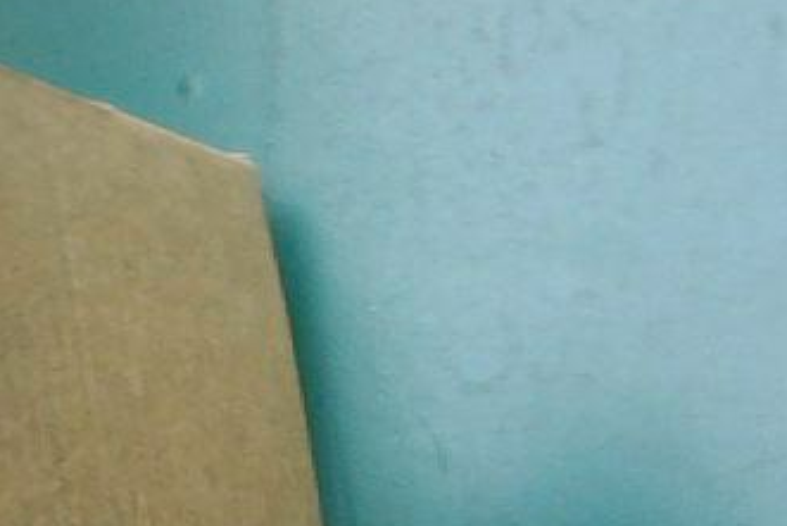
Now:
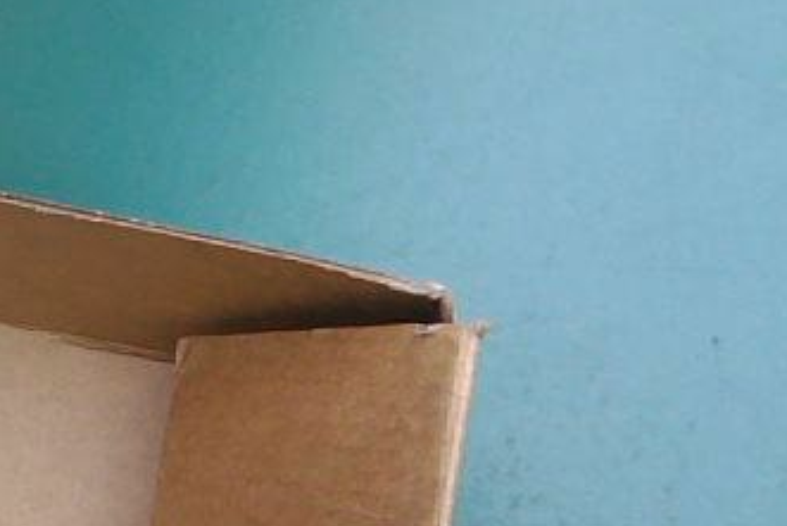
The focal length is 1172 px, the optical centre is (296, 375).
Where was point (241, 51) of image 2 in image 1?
out of view
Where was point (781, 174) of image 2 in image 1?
out of view
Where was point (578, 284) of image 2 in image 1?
out of view
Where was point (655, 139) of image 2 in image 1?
out of view
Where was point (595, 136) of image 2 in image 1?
out of view
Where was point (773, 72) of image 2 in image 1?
out of view
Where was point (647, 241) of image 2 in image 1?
out of view
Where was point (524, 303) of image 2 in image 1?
out of view
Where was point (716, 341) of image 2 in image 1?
out of view
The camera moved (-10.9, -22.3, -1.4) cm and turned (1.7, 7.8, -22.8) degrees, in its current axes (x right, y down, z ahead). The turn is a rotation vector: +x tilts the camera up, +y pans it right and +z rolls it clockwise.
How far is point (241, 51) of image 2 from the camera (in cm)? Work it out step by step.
Match in image 1: out of view, so can't triangulate
Depth: about 34.0 cm
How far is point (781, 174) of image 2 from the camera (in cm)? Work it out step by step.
Match in image 1: out of view, so can't triangulate
Depth: about 32.5 cm
